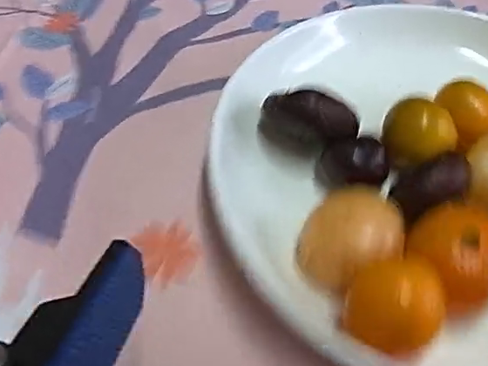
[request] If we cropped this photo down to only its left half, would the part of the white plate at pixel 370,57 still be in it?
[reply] no
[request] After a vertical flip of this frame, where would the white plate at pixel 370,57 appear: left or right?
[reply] right
